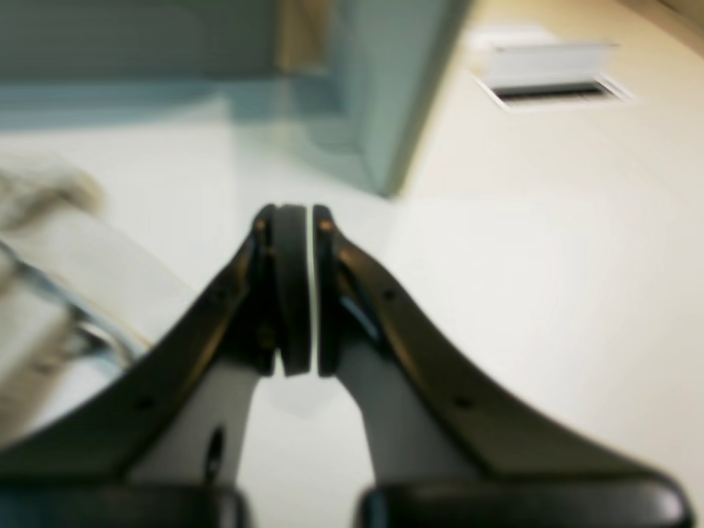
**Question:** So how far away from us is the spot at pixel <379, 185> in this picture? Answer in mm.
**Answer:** About 426 millimeters

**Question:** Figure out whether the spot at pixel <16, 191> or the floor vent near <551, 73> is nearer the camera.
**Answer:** The spot at pixel <16, 191>

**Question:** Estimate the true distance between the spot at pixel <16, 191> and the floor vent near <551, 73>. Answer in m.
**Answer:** About 0.743 meters

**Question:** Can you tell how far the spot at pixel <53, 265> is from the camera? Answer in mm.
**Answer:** About 317 millimeters

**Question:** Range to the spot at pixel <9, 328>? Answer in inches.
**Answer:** About 11.0 inches

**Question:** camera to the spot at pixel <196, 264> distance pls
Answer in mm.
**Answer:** About 345 millimeters

